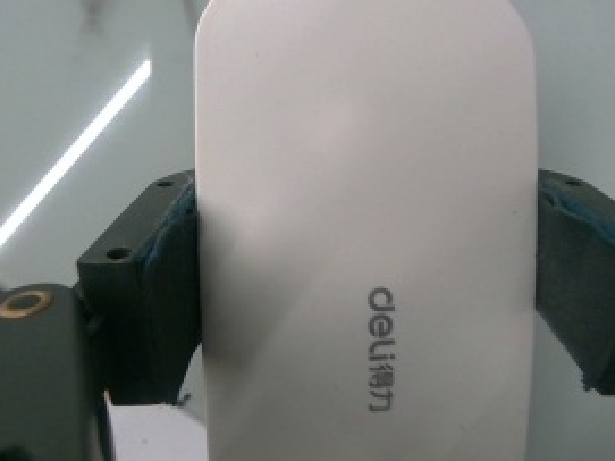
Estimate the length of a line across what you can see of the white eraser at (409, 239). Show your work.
Actual size ≈ 6.6 cm
Endpoints: (200, 239), (534, 239)
Size in the image = 534 - 200 = 334 px
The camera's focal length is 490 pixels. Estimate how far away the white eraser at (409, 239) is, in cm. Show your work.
Distance from the camera = focal length × actual size / size in the image = 490 × 6.6 / 334 = 9.7 cm
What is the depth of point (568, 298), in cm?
8.9
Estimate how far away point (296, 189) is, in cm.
9.4
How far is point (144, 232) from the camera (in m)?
0.08
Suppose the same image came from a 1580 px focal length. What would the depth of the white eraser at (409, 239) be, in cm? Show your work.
Distance from the camera = focal length × actual size / size in the image = 1580 × 6.6 / 334 = 31.2 cm
